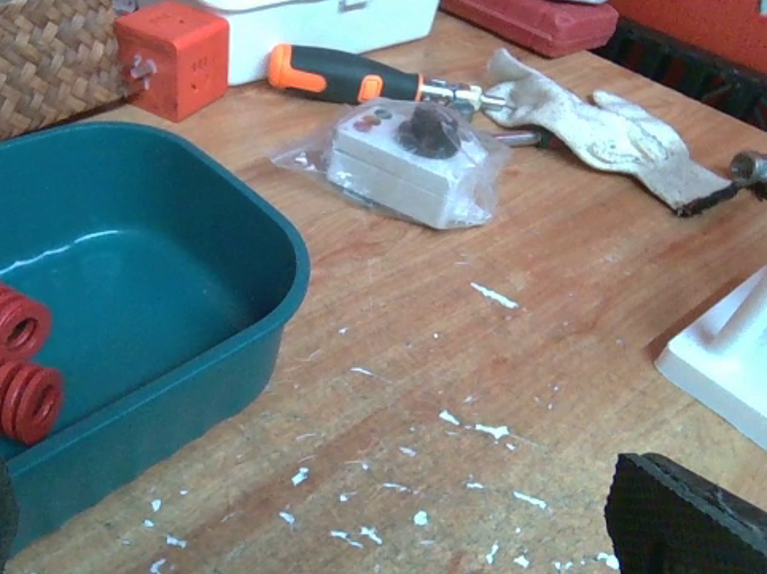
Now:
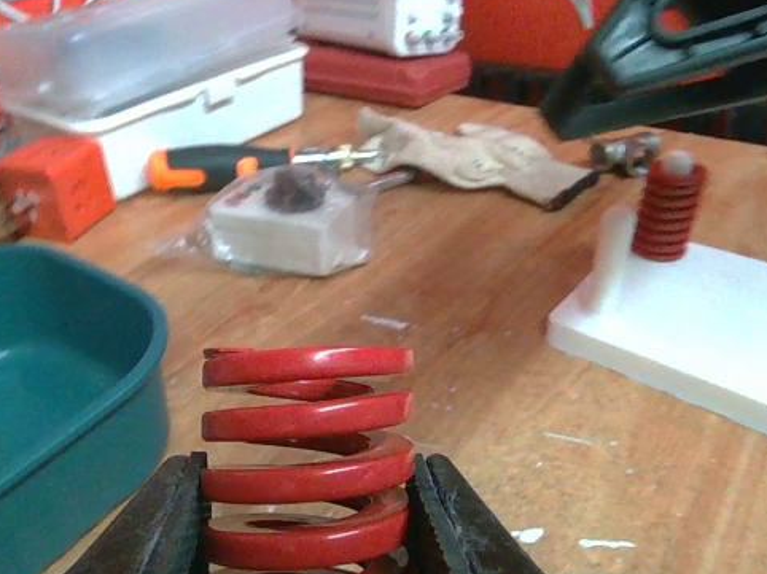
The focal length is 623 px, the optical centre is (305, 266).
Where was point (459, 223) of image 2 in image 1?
[581, 205]
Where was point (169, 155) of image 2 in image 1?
[294, 51]
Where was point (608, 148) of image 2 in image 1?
[757, 163]
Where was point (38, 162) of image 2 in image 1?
[166, 30]
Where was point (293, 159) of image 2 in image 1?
[420, 88]
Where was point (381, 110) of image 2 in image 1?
[512, 51]
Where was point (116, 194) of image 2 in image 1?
[229, 80]
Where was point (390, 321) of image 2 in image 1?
[500, 297]
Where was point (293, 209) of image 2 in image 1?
[428, 154]
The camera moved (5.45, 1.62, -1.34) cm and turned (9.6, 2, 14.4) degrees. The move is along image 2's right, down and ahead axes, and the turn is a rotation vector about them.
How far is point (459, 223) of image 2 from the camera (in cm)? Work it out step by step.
Match in image 1: (581, 205)
Lens distortion: small
Corrected for the turn = (581, 205) rotated by (-9.6, -2, -14.4) degrees = (542, 246)
Shift in x = 542 − 459 = 83 px
Pixels from centre = 542 − 305 = 237 px
Depth = (focal length × move right − pixels from centre × move ahead) / shift = (623 × 5.45 − 237 × (-1.34)) / 83 = (3395.35 − (-317.58)) / 83 = 3712.93 / 83 = 44.7 cm
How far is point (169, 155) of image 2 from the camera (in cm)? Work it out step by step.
Match in image 1: (294, 51)
Lens distortion: small
Corrected for the turn = (294, 51) rotated by (-9.6, -2, -14.4) degrees = (235, 173)
Shift in x = 235 − 169 = 66 px
Pixels from centre = 235 − 305 = -70 px
Depth = (focal length × move right − pixels from centre × move ahead) / shift = (623 × 5.45 − (-70) × (-1.34)) / 66 = (3395.35 − 93.8) / 66 = 3301.55 / 66 = 50.0 cm
